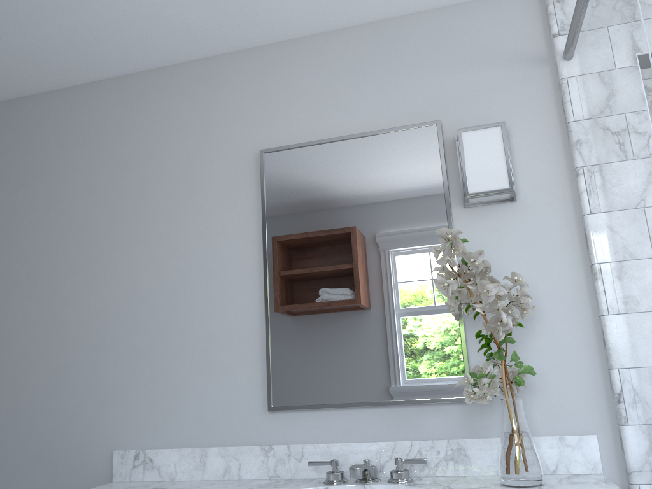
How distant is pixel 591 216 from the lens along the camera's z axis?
5.93 feet

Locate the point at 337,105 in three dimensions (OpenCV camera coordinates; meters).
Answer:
(0.05, -0.54, 2.18)

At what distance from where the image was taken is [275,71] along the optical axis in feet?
7.49

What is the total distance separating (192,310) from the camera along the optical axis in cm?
215

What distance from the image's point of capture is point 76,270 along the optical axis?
2.33 meters

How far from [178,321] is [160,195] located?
0.53 m

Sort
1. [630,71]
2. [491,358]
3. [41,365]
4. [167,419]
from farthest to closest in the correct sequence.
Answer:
[630,71] > [41,365] > [167,419] > [491,358]

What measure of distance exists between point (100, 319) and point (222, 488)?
0.86m

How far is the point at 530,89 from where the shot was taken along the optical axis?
199 cm

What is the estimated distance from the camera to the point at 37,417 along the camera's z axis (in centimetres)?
222

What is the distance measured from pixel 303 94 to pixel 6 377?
166 cm

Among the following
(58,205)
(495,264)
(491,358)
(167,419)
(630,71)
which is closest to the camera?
(491,358)

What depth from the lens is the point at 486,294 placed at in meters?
1.54

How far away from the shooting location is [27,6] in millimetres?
2018

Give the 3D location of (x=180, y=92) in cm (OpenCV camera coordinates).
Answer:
(-61, -64, 238)

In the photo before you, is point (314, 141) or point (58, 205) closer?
point (314, 141)

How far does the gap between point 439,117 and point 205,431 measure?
142 centimetres

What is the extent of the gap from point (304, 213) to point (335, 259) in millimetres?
215

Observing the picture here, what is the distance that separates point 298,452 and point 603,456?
95 cm

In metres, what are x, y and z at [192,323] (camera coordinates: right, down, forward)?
(-0.51, 0.30, 2.14)

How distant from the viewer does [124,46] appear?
2.28m

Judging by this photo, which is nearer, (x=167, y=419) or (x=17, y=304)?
(x=167, y=419)

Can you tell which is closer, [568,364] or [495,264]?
[568,364]
